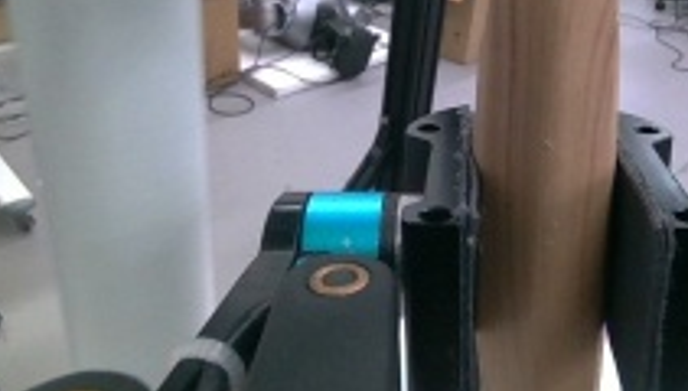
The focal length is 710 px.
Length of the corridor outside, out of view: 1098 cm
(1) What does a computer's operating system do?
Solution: It manages the hardware and lets other programs run.
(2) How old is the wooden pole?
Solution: Can't tell from the photo.
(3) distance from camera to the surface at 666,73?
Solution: 2.73 m
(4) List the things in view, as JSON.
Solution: ["wooden pole", "black gripper", "shiny blue cylindrical part", "pale column", "cables", "floor"]
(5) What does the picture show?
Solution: A black gripper holds a round wooden pole, with a pale column on the left and a cluttered floor with cables behind.
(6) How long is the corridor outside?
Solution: The corridor outside is 1098 cm long.
